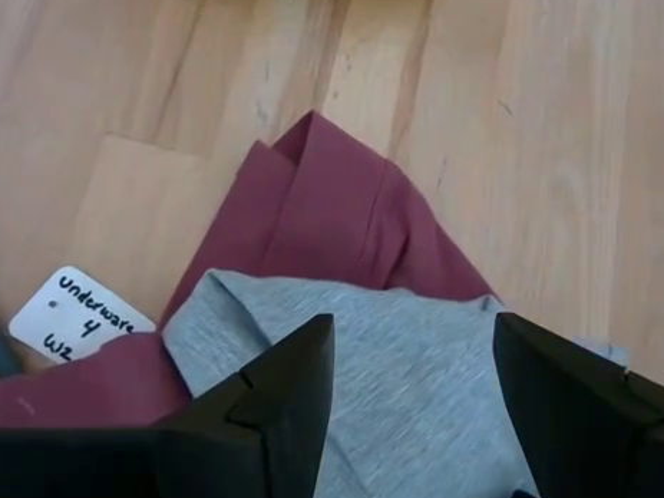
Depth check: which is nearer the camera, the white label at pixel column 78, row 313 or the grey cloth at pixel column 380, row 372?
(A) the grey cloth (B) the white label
(A) the grey cloth
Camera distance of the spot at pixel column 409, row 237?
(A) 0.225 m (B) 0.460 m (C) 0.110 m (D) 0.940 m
(A) 0.225 m
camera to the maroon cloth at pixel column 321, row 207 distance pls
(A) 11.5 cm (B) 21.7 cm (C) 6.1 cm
(B) 21.7 cm
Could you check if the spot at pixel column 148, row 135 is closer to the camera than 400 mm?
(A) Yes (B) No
(A) Yes
